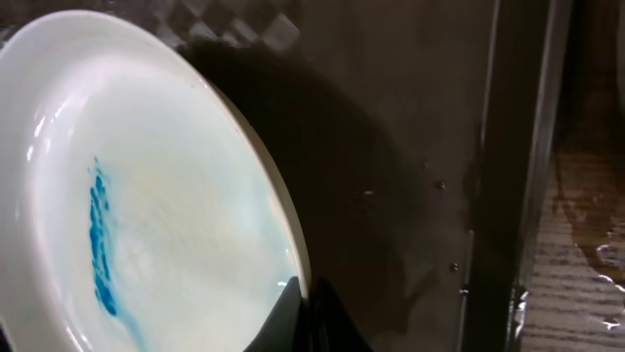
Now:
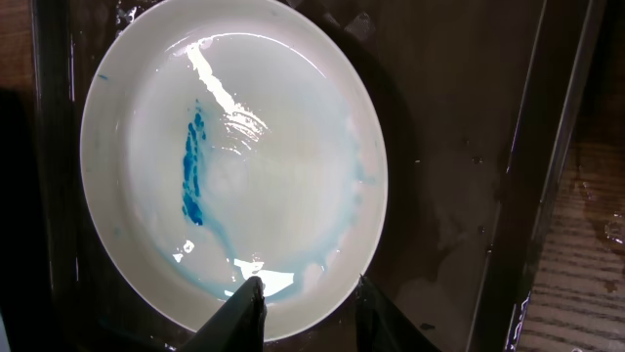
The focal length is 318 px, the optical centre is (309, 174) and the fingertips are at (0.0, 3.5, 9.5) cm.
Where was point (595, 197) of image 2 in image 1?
[582, 217]
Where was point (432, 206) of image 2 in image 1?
[393, 248]
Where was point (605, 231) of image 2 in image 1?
[599, 257]
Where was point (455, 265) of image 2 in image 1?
[427, 311]
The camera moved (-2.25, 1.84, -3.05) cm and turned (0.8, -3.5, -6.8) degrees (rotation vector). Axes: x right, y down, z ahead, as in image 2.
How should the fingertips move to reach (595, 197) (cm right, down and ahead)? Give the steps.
Match in image 1: (582, 217)
Lens distortion: small
Corrected for the turn = (582, 217) rotated by (-0.8, 3.5, 6.8) degrees = (611, 259)
Disparity in y = 259 - 197 = 62 px
Pixels from centre = 259 - 174 = 85 px
Depth = (focal length * move down - pixels from centre * move ahead) / disparity = (318 * 1.84 - 85 * (-3.05)) / 62 = (585.12 - (-259.25)) / 62 = 844.37 / 62 = 13.6 cm
Right of the camera ~ 12.4 cm
Down from the camera ~ 1.0 cm
Offset = (right, down, depth) - fingertips = (12.4, 1.0, 13.6) - (0.0, 3.5, 9.5) = (12.4, -2.5, 4.1) cm
Would the fingertips close on that exact spot? no
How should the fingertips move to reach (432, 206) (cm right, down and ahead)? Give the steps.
Match in image 1: (393, 248)
Lens distortion: small
Corrected for the turn = (393, 248) rotated by (-0.8, 3.5, 6.8) degrees = (405, 265)
Disparity in y = 265 - 206 = 59 px
Pixels from centre = 265 - 174 = 91 px
Depth = (focal length * move down - pixels from centre * move ahead) / disparity = (318 * 1.84 - 91 * (-3.05)) / 59 = (585.12 - (-277.55)) / 59 = 862.67 / 59 = 14.6 cm
Right of the camera = (x - centre x) * depth / focal length = (432 - 309) * 14.6 / 318 = 5.6 cm
Down from the camera = (y - centre y) * depth / focal length = (206 - 174) * 14.6 / 318 = 1.5 cm
Offset = (right, down, depth) - fingertips = (5.6, 1.5, 14.6) - (0.0, 3.5, 9.5) = (5.6, -2.0, 5.1) cm
Would the fingertips close on that exact spot? no
